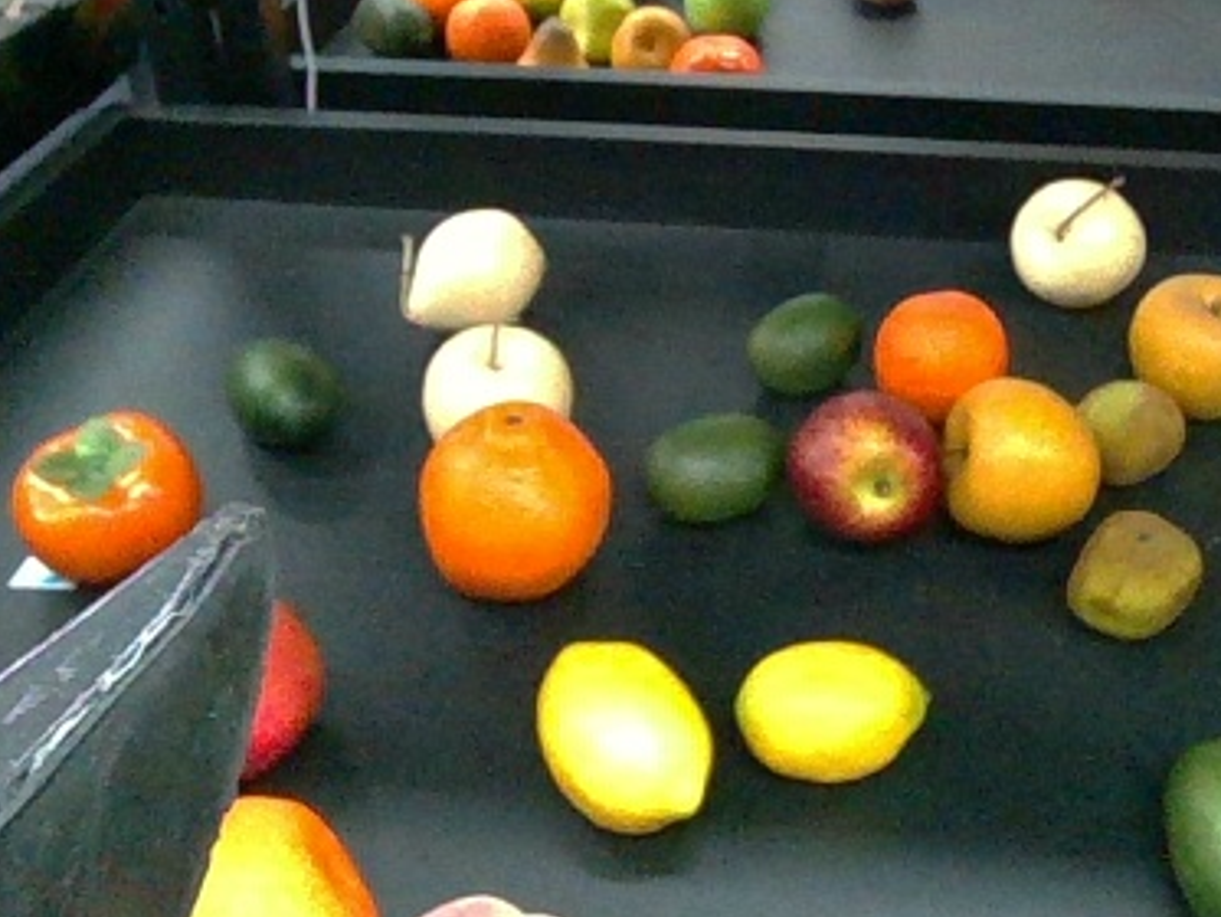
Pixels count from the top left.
Query: Is a gripper opening of 5.8 inches too small to fit around the red apple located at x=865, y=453? True or false?
Result: False.
Query: Check this for me: is the lemon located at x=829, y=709 wider than 5 inches? True or false?
Result: False.
Query: in the photo, does the red apple have to go down or up to get to the lemon?
Result: Down.
